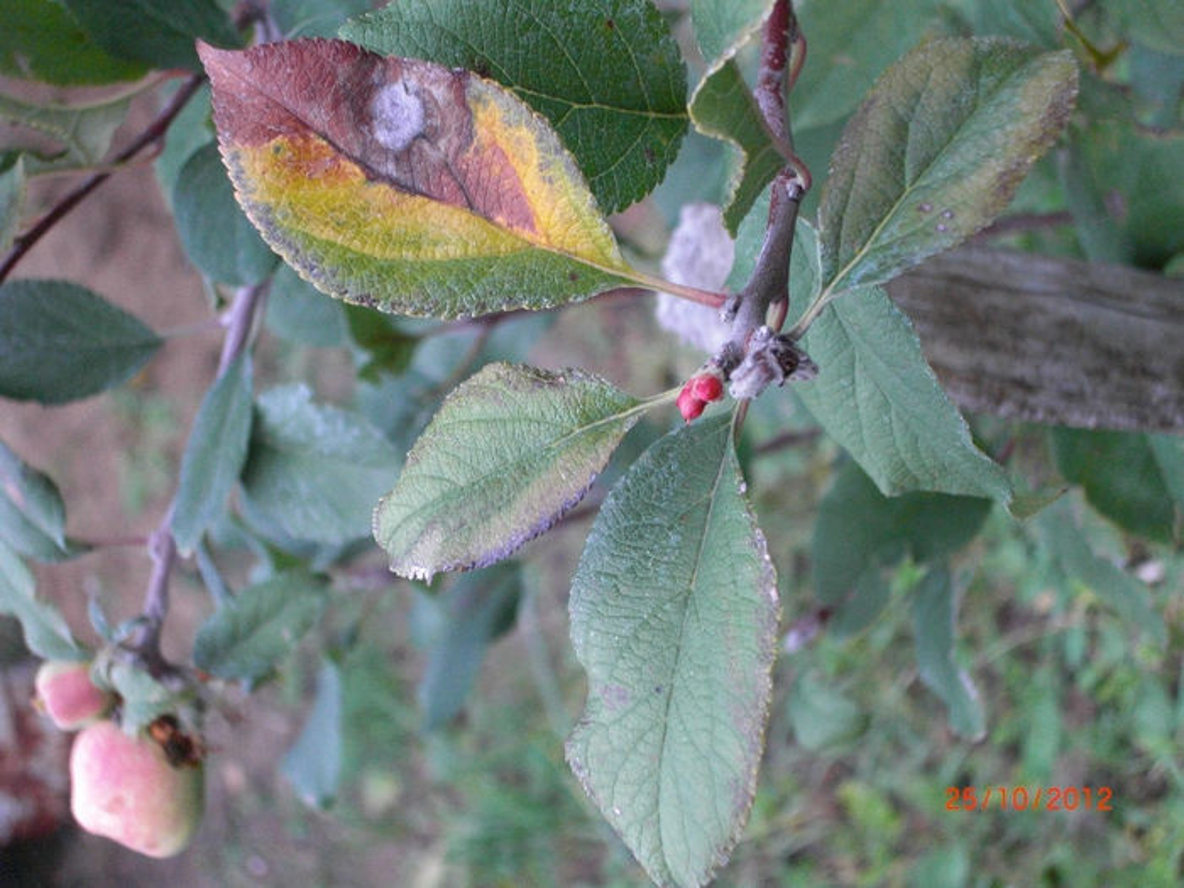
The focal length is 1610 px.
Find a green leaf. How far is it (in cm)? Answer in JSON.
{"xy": [408, 183], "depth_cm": 23.7}
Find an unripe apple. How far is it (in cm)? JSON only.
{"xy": [134, 790], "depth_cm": 30.8}
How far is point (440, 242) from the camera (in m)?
0.238
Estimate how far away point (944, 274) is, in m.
0.313
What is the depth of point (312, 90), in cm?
23.1
